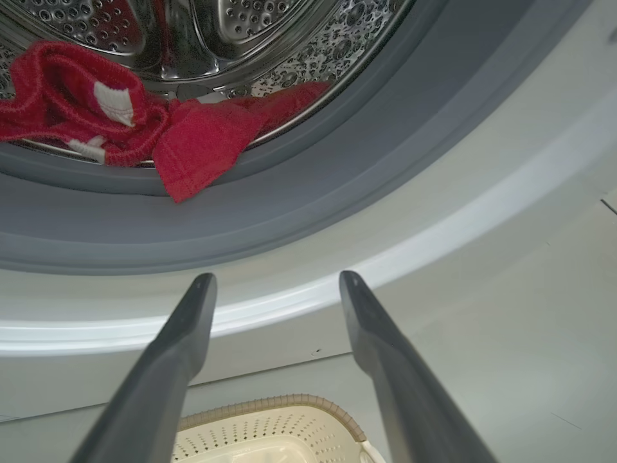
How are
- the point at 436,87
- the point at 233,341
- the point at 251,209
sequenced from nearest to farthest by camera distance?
the point at 436,87, the point at 251,209, the point at 233,341

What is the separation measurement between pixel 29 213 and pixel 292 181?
140 mm

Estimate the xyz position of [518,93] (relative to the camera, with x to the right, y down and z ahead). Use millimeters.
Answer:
(86, -57, 135)

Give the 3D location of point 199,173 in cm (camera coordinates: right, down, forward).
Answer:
(-6.1, -3.2, 17.2)

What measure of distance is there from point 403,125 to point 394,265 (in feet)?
0.356

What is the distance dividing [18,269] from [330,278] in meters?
0.178

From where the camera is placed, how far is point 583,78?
14.0cm

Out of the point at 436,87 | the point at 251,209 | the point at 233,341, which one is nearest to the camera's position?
the point at 436,87

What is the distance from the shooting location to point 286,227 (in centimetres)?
16.3

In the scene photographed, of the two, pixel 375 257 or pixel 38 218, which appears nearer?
pixel 38 218

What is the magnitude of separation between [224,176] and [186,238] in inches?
1.69

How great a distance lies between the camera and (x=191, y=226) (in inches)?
6.67

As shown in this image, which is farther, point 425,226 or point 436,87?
point 425,226

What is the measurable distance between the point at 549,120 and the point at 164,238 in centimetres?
20.1

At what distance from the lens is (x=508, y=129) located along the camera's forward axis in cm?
15.3

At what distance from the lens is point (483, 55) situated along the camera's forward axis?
4.32 inches

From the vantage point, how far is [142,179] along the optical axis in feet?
0.578

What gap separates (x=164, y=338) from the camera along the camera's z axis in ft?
0.237

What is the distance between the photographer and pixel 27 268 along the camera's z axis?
5.21 inches

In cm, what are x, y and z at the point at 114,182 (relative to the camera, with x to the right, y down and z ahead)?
(-11.4, -2.9, 17.3)

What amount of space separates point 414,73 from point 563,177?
11.0cm

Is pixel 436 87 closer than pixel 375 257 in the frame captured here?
Yes

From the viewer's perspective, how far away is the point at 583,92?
14.7 cm
